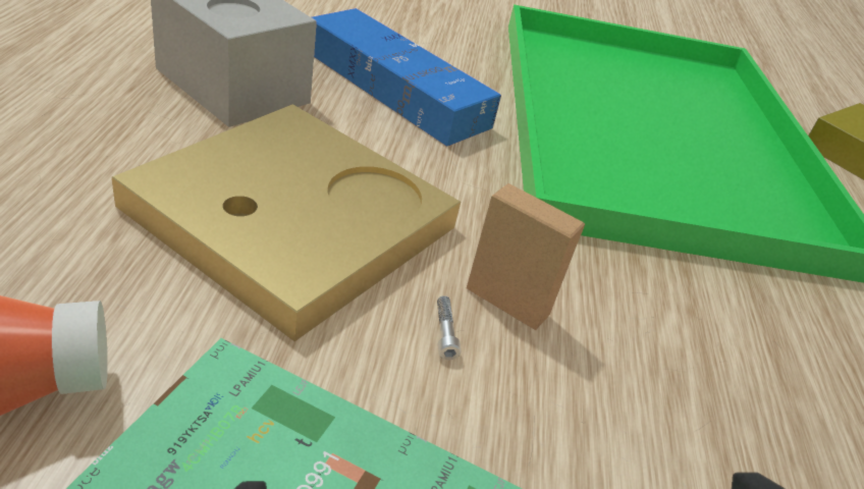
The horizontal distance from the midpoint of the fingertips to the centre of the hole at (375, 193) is 22 cm.
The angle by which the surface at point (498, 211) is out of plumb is 0 deg.
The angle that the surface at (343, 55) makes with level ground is 90 deg.
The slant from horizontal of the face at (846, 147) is 90 deg.
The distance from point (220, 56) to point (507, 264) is 19 cm.
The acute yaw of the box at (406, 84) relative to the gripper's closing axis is 46 deg.
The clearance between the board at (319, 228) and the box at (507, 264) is 3 cm.
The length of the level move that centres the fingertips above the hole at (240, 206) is 21 cm.
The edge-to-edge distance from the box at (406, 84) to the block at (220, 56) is 4 cm.
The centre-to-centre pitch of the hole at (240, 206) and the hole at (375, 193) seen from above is 6 cm.
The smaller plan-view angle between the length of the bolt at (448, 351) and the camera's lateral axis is 86 deg.
